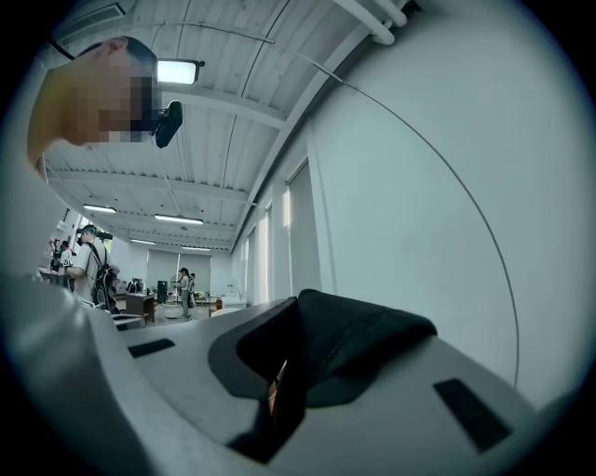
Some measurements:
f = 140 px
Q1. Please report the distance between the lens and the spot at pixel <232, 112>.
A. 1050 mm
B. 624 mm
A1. A

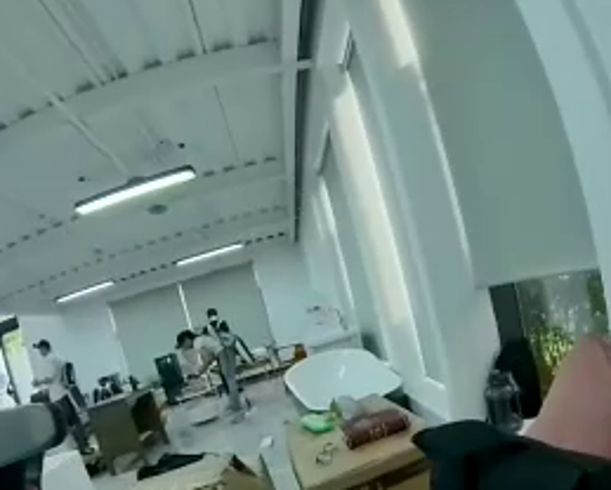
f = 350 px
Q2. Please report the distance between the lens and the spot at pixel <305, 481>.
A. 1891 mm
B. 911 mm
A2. B

